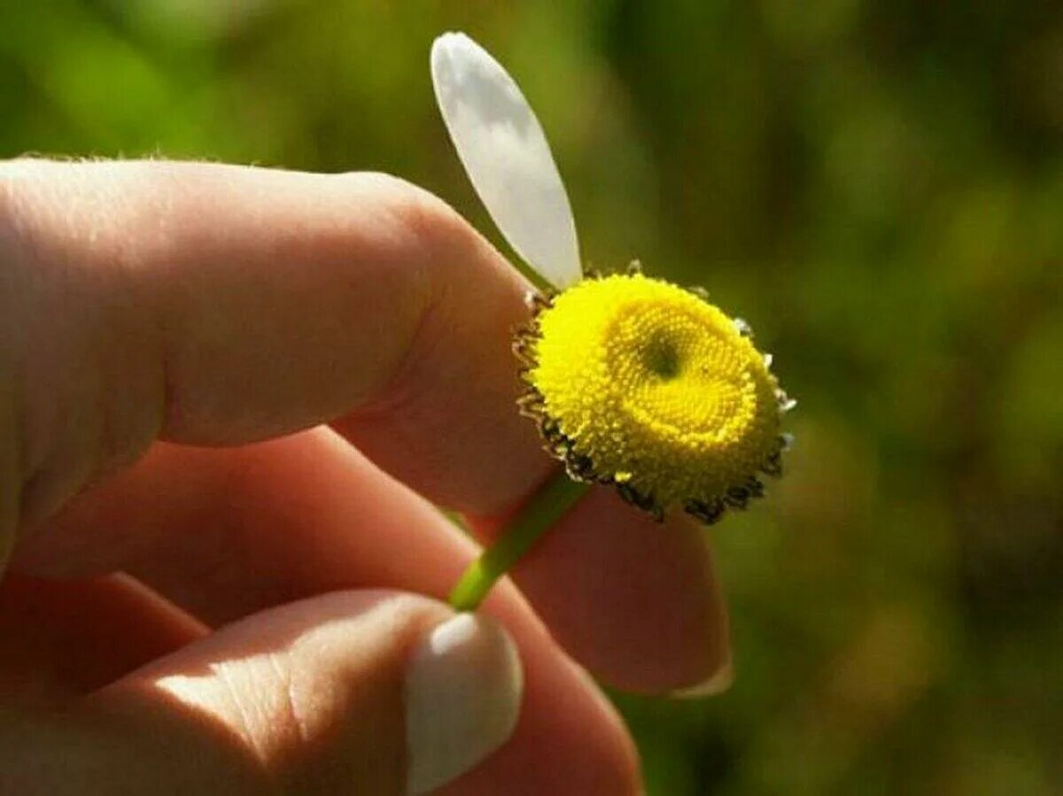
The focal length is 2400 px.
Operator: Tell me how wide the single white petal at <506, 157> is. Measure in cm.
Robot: 0.5 centimeters.
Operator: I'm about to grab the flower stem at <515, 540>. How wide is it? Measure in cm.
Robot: 0.2 centimeters.
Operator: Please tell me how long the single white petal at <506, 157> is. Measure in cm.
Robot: 1.6 centimeters.
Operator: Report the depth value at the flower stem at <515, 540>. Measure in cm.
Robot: 13.7 centimeters.
